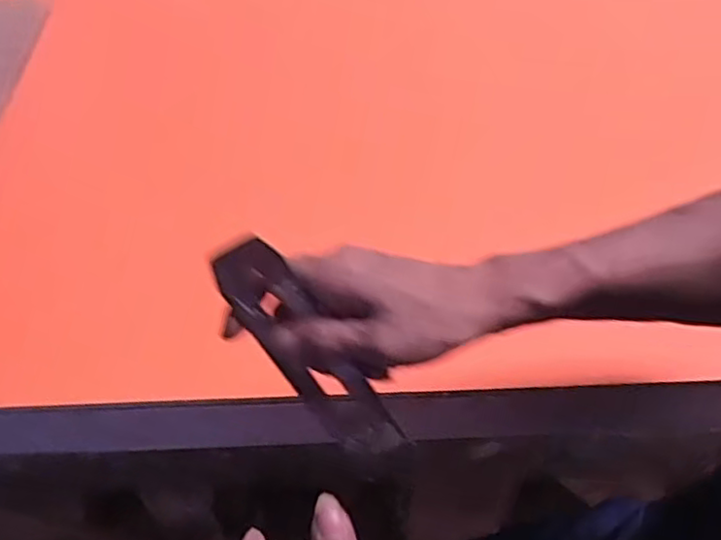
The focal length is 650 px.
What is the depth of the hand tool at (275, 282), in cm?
39.3
